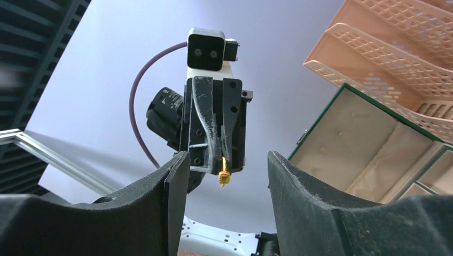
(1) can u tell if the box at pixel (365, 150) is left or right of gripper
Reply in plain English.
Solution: In the photo, the box at pixel (365, 150) is found to the right of the gripper.
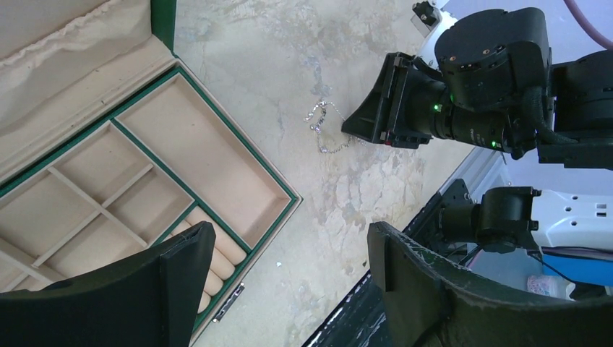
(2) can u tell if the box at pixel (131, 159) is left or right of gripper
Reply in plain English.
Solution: In the photo, the box is found to the left of the gripper.
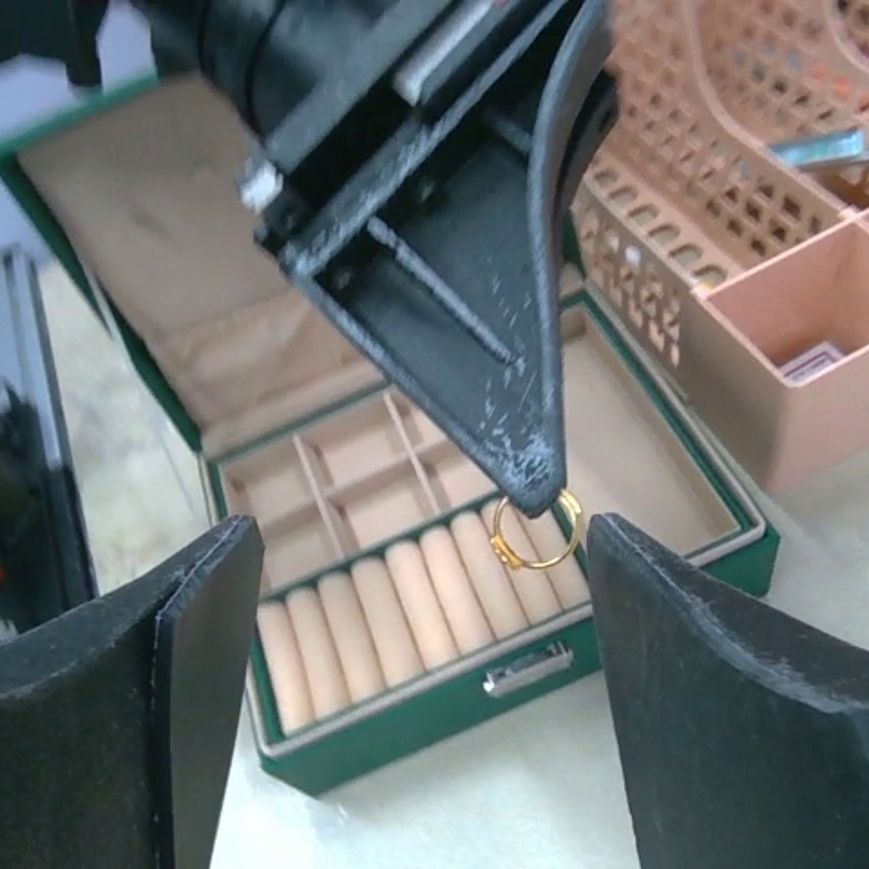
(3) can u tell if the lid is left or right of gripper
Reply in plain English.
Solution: In the photo, the lid is found to the left of the gripper.
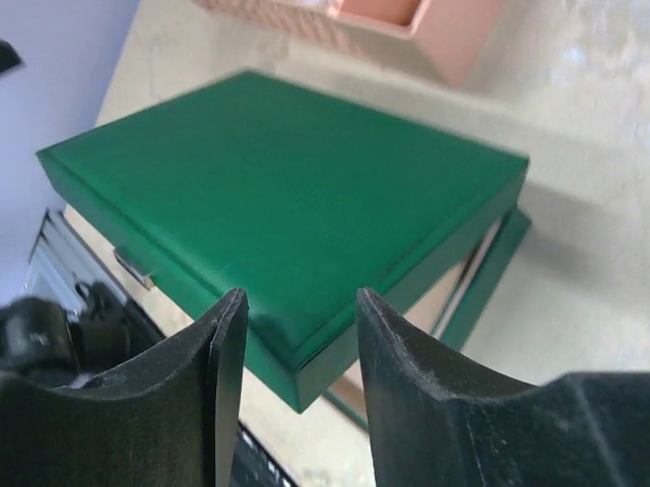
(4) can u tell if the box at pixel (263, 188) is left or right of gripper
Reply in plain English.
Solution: In the photo, the box at pixel (263, 188) is found to the left of the gripper.
